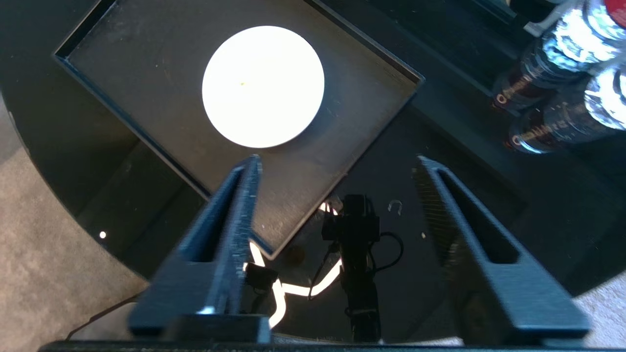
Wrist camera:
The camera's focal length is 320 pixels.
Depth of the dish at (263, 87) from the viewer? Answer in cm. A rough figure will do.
Around 32 centimeters.
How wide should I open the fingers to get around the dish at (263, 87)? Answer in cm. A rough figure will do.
Around 12 centimeters.
